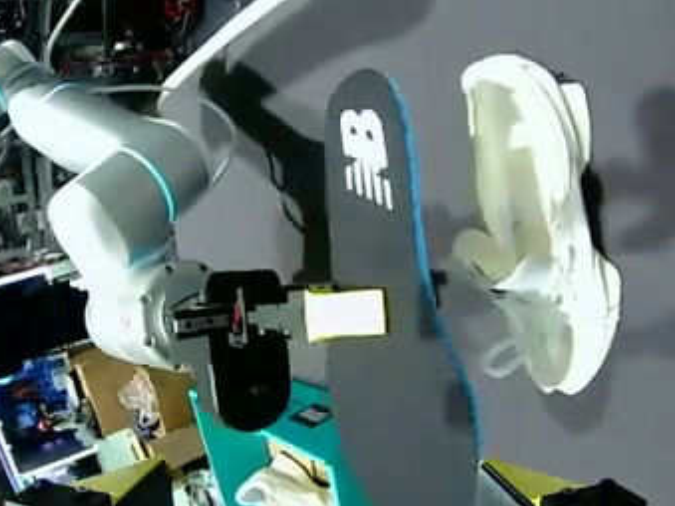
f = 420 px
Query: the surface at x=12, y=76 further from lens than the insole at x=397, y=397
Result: Yep
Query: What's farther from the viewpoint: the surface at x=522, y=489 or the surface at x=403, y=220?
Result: surface at x=403, y=220
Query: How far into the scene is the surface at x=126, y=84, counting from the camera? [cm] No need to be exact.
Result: 217
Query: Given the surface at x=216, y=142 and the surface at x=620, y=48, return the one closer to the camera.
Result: surface at x=620, y=48
